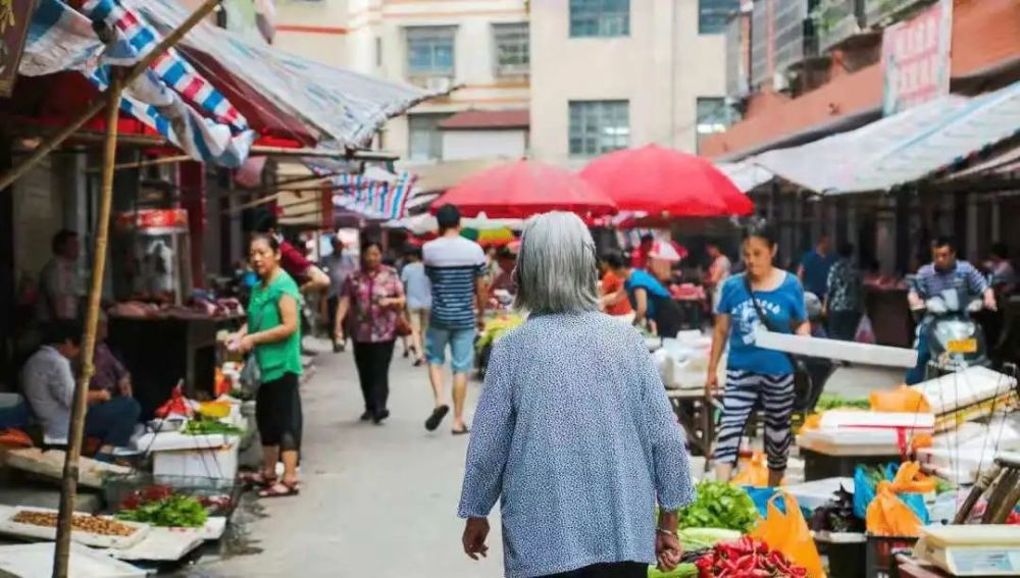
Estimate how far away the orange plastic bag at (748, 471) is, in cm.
922.7
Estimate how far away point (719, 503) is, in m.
7.012
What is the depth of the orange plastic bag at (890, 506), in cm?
654.7
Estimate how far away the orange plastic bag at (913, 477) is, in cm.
698.8
